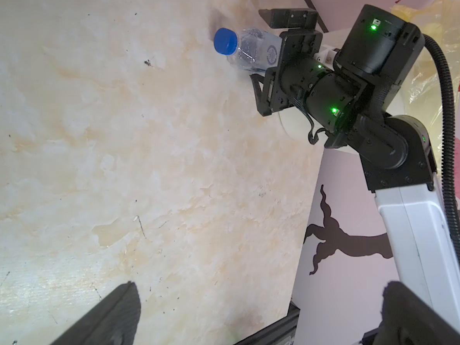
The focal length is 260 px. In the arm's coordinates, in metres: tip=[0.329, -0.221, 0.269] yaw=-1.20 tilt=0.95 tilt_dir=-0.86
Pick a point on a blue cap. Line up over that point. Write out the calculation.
Blue cap: pixel (224, 41)
Spot straight below the gripper: (38, 176)
Gap right in the image ≈ 0.211 m
Gap up in the image ≈ 0.139 m
Image right, in the arm's axes = (cos(yaw), sin(yaw)) = (cos(-1.20), sin(-1.20)) = (0.362, -0.932)
Image up, in the arm's axes = (-sin(yaw), cos(yaw)) = (0.932, 0.362)
Move = gap right × image right + gap up × image up = 0.211 × (0.362, -0.932) + 0.139 × (0.932, 0.362) = (0.206, -0.146) m
Target = tip + move = (0.329, -0.221) + (0.206, -0.146) = (0.535, -0.367) m
Length of the move = √(0.206² + (-0.146)²) = 0.252 m
Lined up before moving (within 0.02 m)? 0.252 ≥ 0.02, so no
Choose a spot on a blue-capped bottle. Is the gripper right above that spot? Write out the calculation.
Blue-capped bottle: pixel (250, 47)
Spot straight below the gripper: (38, 176)
Gap right in the image ≈ 0.249 m
Gap up in the image ≈ 0.135 m
Image right, in the arm's axes = (cos(yaw), sin(yaw)) = (cos(-1.20), sin(-1.20)) = (0.362, -0.932)
Image up, in the arm's axes = (-sin(yaw), cos(yaw)) = (0.932, 0.362)
Move = gap right × image right + gap up × image up = 0.249 × (0.362, -0.932) + 0.135 × (0.932, 0.362) = (0.216, -0.183) m
Target = tip + move = (0.329, -0.221) + (0.216, -0.183) = (0.545, -0.404) m
Length of the move = √(0.216² + (-0.183)²) = 0.283 m
Lined up (within 0.02 m)? 0.283 ≥ 0.02, so no
